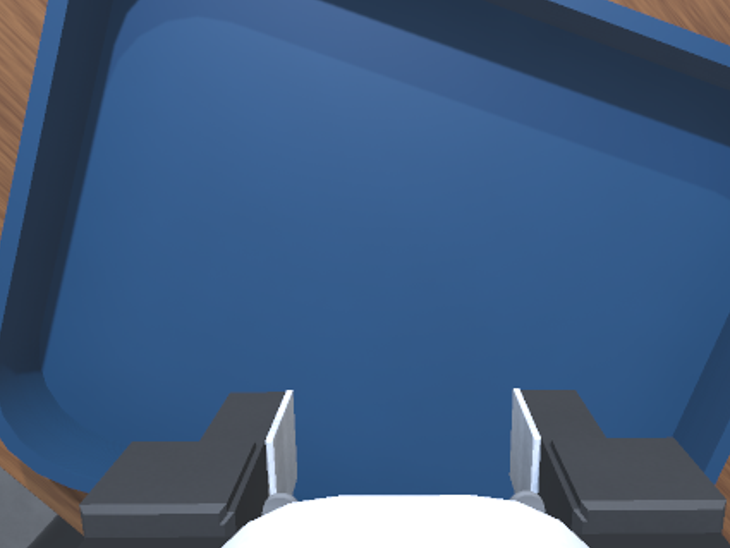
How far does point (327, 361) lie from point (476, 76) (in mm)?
144

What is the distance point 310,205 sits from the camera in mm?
273

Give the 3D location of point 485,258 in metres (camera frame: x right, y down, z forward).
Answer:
(0.055, -0.007, 0.274)

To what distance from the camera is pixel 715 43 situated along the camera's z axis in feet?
0.720

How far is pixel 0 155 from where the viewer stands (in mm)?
280

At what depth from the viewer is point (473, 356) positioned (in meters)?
0.284

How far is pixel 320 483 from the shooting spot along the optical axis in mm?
302

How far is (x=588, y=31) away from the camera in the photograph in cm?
24.1

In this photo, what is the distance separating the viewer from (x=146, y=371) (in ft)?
0.966

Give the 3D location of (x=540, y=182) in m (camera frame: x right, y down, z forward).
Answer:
(0.078, -0.040, 0.265)

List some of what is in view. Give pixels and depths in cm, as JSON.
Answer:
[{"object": "tray", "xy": [382, 198], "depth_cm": 27.1}]

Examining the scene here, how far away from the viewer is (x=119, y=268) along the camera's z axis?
0.933ft
